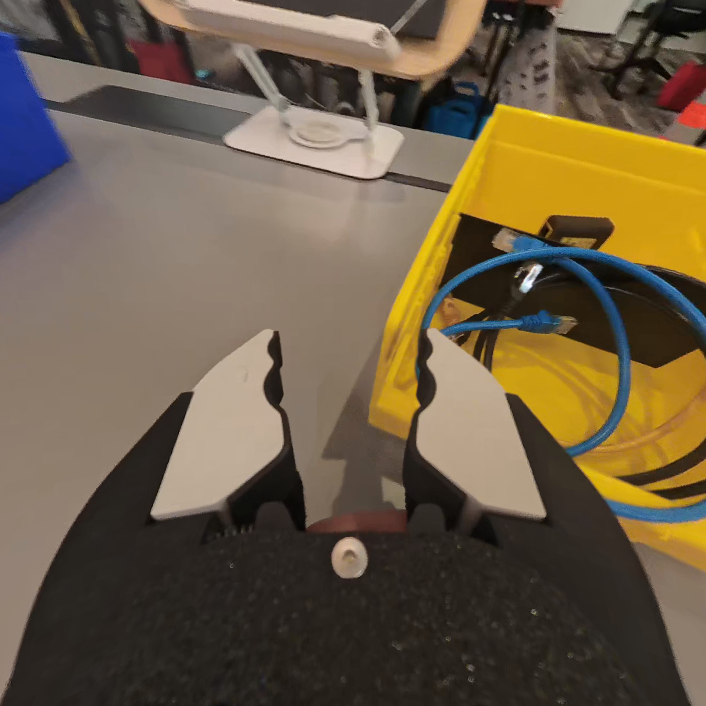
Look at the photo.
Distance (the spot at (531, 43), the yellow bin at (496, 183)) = 2080 millimeters
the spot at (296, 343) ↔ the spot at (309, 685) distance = 205 millimeters
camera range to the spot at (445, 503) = 67 millimeters
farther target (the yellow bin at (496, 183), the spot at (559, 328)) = the yellow bin at (496, 183)
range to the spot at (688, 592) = 160 millimeters
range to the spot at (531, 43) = 1558 millimeters
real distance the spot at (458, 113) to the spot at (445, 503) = 2160 millimeters
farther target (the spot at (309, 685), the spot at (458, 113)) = the spot at (458, 113)
